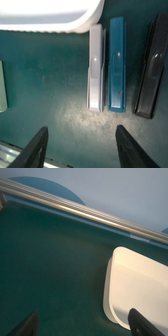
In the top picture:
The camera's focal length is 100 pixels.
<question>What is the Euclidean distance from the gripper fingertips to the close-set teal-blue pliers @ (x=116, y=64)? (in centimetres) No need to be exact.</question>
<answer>~11 cm.</answer>
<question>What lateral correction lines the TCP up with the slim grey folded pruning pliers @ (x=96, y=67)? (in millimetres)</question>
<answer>28 mm to the right.</answer>
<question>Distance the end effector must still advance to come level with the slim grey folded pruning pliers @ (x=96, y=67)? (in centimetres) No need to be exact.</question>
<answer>~11 cm.</answer>
